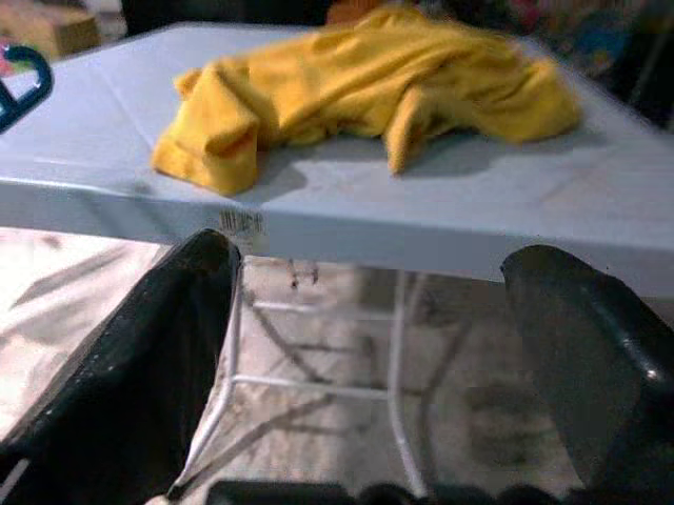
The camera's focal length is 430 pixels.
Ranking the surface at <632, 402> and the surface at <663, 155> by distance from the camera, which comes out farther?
In this photo, of the surface at <632, 402> and the surface at <663, 155>, the more distant one is the surface at <663, 155>.
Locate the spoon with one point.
I don't see a spoon.
